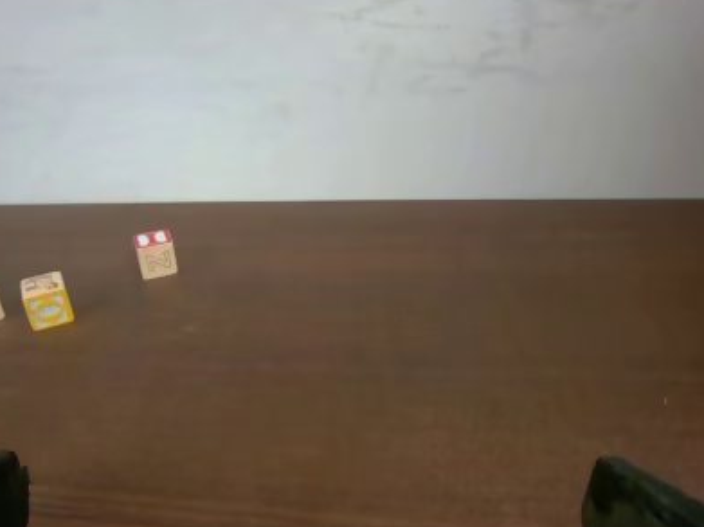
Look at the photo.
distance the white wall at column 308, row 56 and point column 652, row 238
35.8 cm

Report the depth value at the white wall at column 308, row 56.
55.8 cm

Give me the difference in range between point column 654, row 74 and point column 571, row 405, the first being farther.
21.4 cm

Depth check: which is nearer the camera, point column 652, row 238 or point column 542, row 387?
point column 542, row 387

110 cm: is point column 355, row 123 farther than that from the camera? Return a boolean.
false

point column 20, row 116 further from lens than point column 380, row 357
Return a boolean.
true

